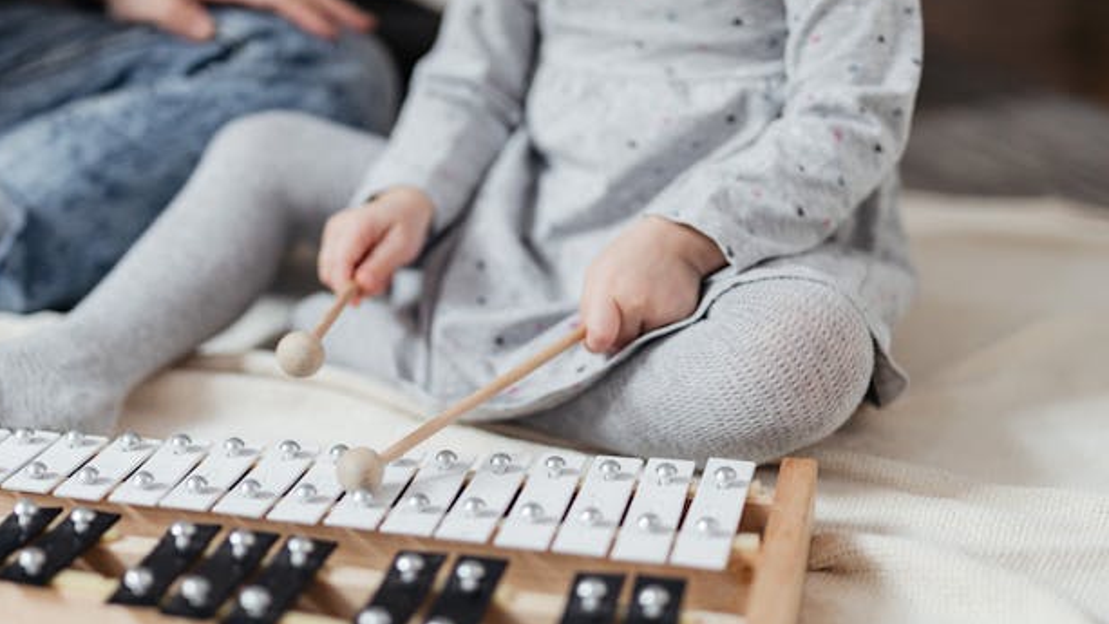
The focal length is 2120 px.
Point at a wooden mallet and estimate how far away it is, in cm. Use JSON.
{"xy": [375, 462], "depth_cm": 97.7}
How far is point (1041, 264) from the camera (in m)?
1.367
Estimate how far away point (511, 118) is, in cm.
121.9
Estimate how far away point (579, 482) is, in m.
0.985
